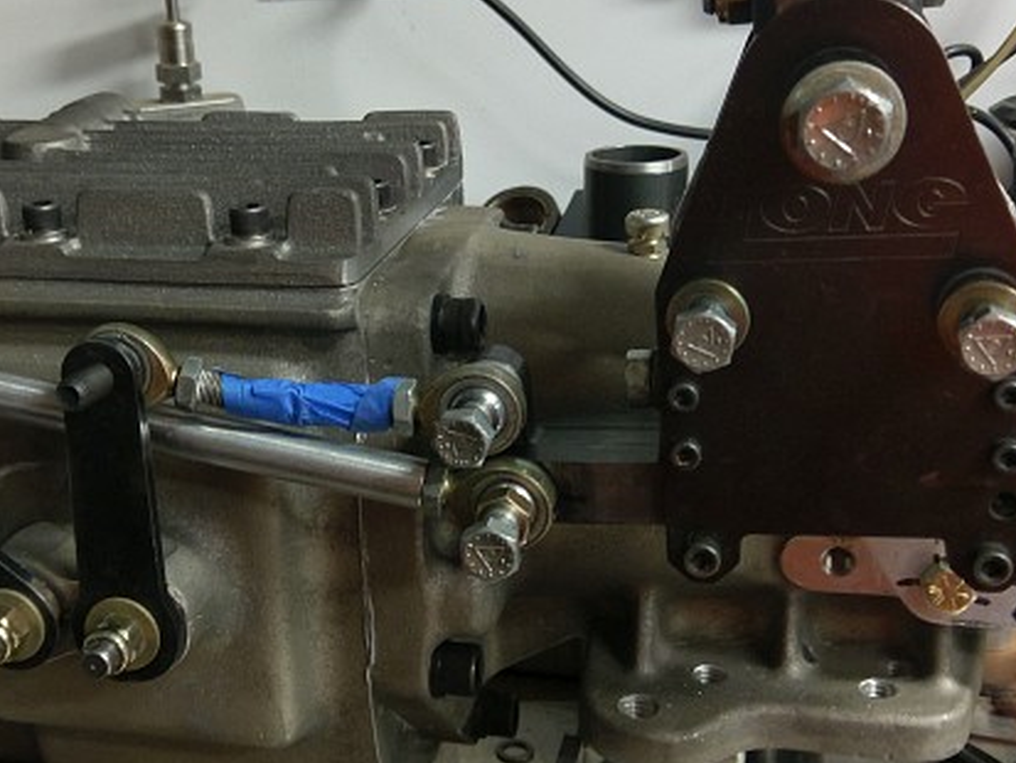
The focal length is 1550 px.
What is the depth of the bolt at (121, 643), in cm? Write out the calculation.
Opposite edges: (116, 596), (116, 679)
Physical size ≈ 2.5 cm
Size in the image = 679 - 596 = 83 px
Distance from the camera = focal length × physical size / size in the image = 1550 × 2.5 / 83 = 46.7 cm
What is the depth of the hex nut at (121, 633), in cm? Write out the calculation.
Opposite edges: (118, 596), (118, 679)
Physical size ≈ 2.4 cm
Size in the image = 679 - 596 = 83 px
Distance from the camera = focal length × physical size / size in the image = 1550 × 2.4 / 83 = 44.8 cm
